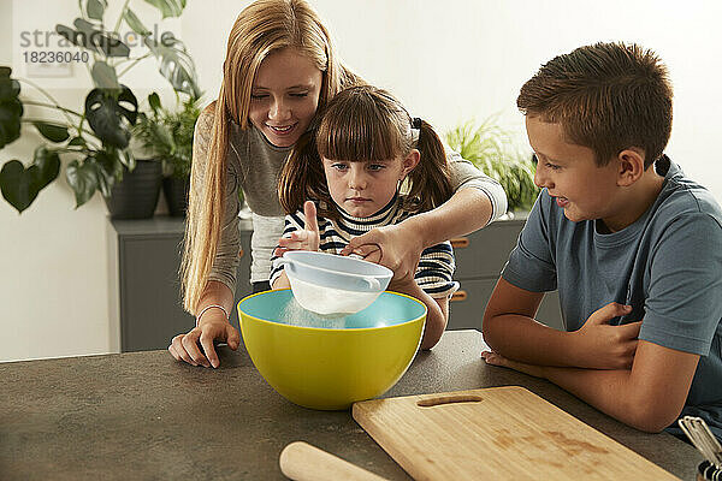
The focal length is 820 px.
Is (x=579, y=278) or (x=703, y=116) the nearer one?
(x=579, y=278)

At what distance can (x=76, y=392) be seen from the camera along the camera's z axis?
1.20 meters

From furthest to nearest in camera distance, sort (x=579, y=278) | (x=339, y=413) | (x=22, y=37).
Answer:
(x=22, y=37)
(x=579, y=278)
(x=339, y=413)

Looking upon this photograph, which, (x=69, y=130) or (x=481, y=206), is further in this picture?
(x=69, y=130)

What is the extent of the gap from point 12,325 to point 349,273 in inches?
109

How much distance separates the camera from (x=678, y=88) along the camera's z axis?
4258 millimetres

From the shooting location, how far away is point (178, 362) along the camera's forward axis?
53.0 inches

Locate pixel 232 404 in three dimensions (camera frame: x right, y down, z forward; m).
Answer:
(-0.18, 0.23, 1.16)

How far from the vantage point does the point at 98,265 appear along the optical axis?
350 cm

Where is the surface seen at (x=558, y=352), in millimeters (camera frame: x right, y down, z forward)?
(307, 174, 1265)

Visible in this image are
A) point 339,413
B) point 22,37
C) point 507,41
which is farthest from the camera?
point 507,41

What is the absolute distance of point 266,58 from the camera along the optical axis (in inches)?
61.4

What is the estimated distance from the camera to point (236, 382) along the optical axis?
125 centimetres

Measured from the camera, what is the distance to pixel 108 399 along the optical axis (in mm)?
1171

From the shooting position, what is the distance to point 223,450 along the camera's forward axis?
1.00 meters

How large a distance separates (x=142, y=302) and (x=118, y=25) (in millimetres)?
1155

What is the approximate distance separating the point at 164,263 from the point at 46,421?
2.01 m

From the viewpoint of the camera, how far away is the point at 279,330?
108 cm

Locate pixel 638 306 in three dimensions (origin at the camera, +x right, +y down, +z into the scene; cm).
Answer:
(43, 10, 126)

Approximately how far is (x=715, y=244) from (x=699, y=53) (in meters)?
3.49

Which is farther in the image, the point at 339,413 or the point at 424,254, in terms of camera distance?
the point at 424,254

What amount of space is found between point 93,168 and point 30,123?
35 centimetres

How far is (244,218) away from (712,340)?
89.6 inches
